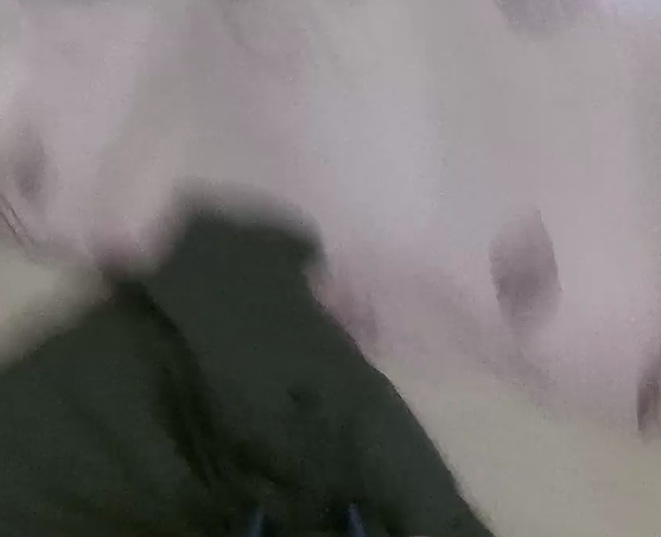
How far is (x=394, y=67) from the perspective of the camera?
1.374 ft

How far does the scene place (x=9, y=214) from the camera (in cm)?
63.4

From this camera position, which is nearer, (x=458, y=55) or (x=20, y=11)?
(x=458, y=55)

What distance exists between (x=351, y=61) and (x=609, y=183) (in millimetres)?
209

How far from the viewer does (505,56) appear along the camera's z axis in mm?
403

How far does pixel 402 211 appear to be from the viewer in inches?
18.40

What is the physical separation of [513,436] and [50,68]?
0.56 m

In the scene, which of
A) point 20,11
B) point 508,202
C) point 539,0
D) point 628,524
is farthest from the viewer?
point 20,11

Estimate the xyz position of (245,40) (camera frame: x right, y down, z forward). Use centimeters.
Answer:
(-6.0, -17.0, 41.2)

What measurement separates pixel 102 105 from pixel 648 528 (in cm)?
58.7

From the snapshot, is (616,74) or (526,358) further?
(526,358)

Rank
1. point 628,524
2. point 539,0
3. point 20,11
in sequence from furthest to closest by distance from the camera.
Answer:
point 20,11 → point 539,0 → point 628,524

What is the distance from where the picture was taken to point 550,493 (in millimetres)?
353

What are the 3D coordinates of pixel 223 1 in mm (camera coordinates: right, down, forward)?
(-74, -197, 394)

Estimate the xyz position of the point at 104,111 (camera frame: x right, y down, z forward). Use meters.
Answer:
(-0.218, -0.162, 0.541)

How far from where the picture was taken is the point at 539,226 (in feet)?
1.45

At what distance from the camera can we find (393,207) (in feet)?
1.54

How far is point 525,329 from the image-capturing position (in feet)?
1.55

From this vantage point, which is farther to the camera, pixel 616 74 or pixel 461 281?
pixel 461 281

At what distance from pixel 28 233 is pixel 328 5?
1.458ft

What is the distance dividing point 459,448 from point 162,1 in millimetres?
448

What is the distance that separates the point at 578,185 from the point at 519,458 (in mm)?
208

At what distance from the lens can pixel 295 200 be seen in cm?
47.7
